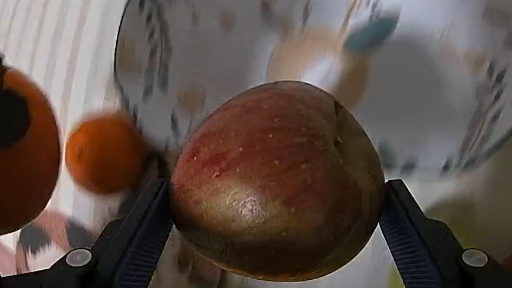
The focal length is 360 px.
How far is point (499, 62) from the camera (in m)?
0.174
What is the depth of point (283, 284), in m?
0.211
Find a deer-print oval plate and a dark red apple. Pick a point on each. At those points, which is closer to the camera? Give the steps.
Deer-print oval plate: pixel (410, 13), depth ≈ 21.0 cm
Dark red apple: pixel (276, 188), depth ≈ 8.6 cm
Depths: 8.6 < 21.0
Closer to the camera: dark red apple
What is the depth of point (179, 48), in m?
0.261
